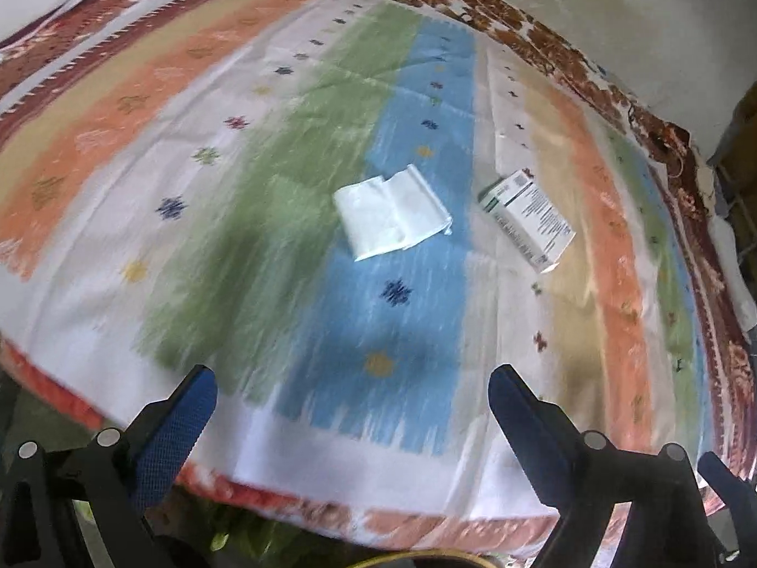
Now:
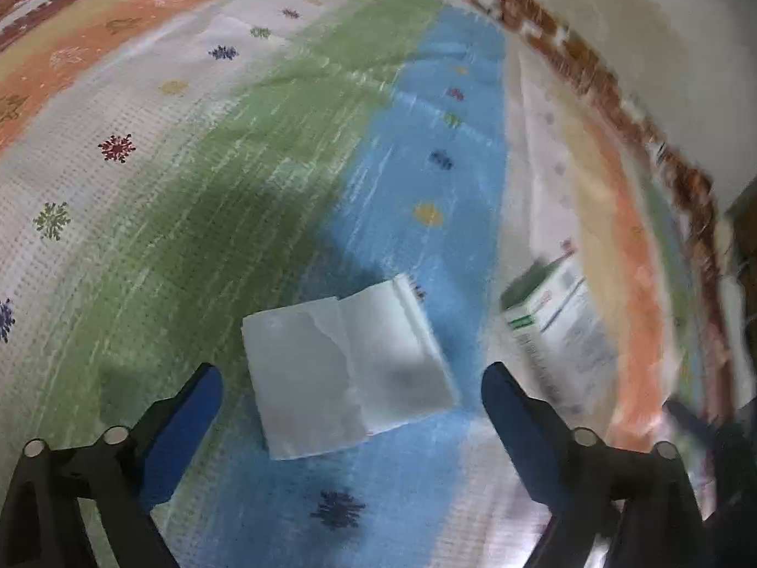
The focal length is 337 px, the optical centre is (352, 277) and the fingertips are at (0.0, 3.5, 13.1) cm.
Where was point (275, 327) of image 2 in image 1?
[353, 192]
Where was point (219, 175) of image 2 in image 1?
[305, 135]
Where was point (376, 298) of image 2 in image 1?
[403, 177]
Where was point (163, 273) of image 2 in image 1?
[286, 176]
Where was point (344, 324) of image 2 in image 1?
[388, 190]
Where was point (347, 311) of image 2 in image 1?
[389, 184]
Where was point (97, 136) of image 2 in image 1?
[222, 116]
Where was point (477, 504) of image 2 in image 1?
[485, 302]
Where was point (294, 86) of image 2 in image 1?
[334, 88]
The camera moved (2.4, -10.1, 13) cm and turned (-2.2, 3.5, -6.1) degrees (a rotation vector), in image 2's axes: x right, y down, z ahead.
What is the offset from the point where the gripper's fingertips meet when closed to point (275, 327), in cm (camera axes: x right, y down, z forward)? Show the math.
Match in image 1: (353, 192)
Lens distortion: small
With the camera's turn undone = (353, 192) rotated by (2.2, -3.5, 6.1) degrees = (342, 178)
Shift in y = 178 - 327 = -149 px
Pixels from centre = 178 - 277 = -99 px
Depth = (focal length · move down - pixels from centre · move ahead) / shift = (337 · (-10.1) - (-99) · 13) / (-149) = (-3403.7 - (-1287)) / (-149) = -2116.7 / (-149) = 14.2 cm
Right of the camera = (x - centre x) · depth / focal length = (275 - 352) · 14.2 / 337 = -3.2 cm
Down from the camera = (y - centre y) · depth / focal length = (327 - 277) · 14.2 / 337 = 2.1 cm
From the fingertips = (right, down, depth) - fingertips = (-3.2, 2.1, 14.2) - (0.0, 3.5, 13.1) = (-3.2, -1.4, 1.1) cm
Between the fingers? maybe
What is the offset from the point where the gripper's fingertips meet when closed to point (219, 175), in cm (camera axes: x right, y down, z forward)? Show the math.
Match in image 1: (305, 135)
Lens distortion: too large to triangulate
Depth by eye ≈ 16.8 cm
Right of the camera ≈ -7.3 cm
Down from the camera ≈ -5.5 cm
From the fingertips = (right, down, depth) - fingertips = (-7.3, -5.5, 16.8) - (0.0, 3.5, 13.1) = (-7.3, -9.0, 3.7) cm
Between the fingers? no
